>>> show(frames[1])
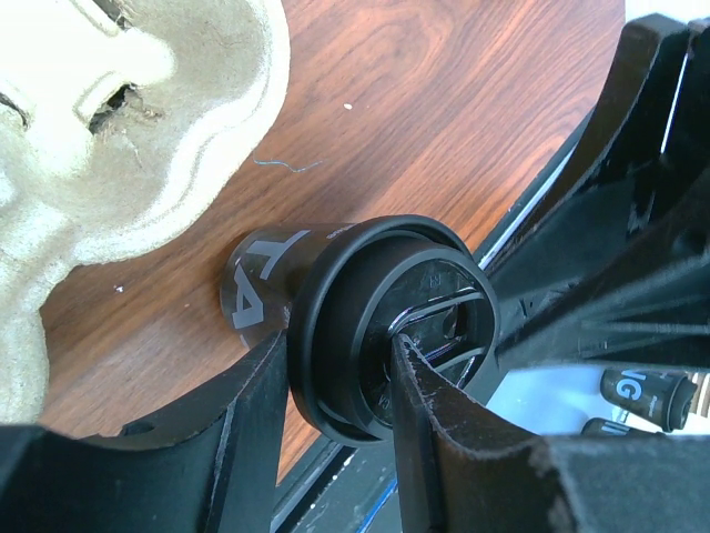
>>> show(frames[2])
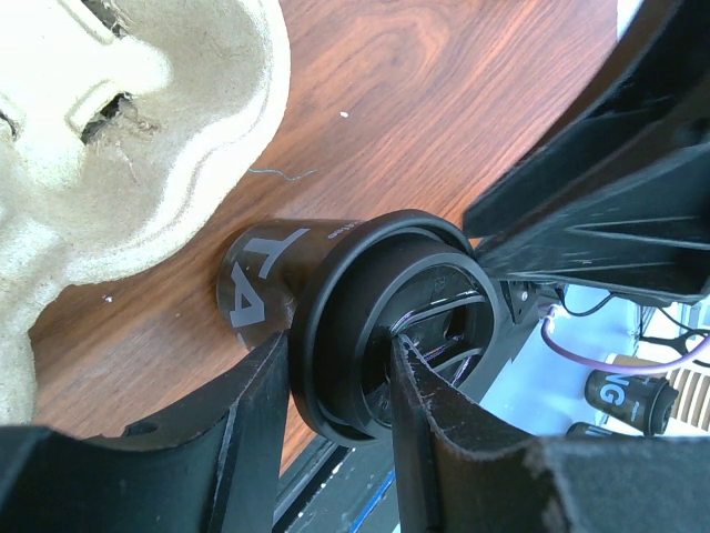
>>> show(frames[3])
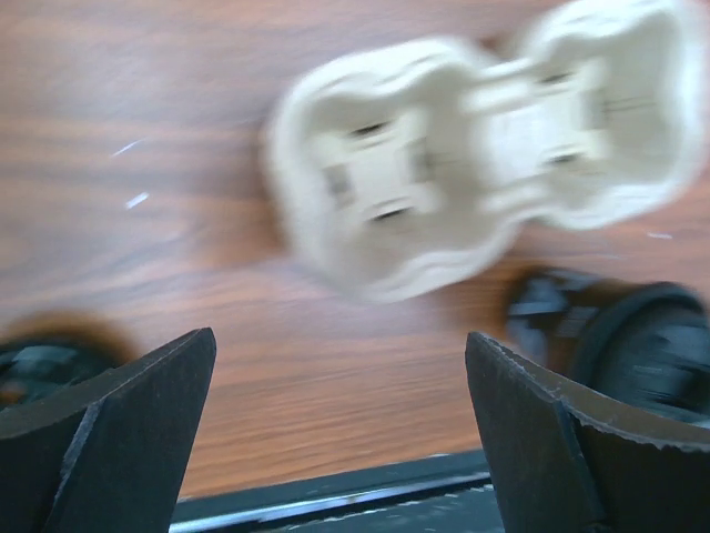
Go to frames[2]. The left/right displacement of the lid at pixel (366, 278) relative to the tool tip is 0.010 metres to the right.
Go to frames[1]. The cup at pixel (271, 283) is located 0.037 metres from the end effector's fingertips.
